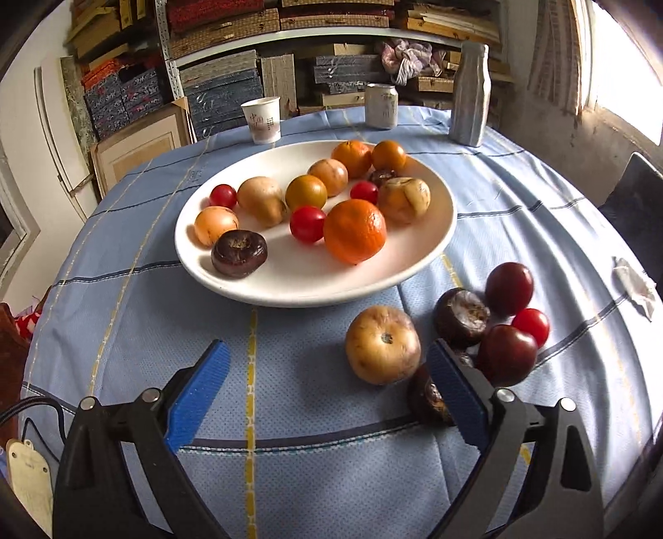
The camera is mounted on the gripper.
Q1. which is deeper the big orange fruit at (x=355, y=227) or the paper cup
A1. the paper cup

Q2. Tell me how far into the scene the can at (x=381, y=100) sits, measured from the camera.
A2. 15.0 inches

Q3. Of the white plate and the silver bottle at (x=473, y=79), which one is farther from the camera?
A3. the silver bottle

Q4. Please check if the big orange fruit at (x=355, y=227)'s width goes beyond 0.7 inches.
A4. yes

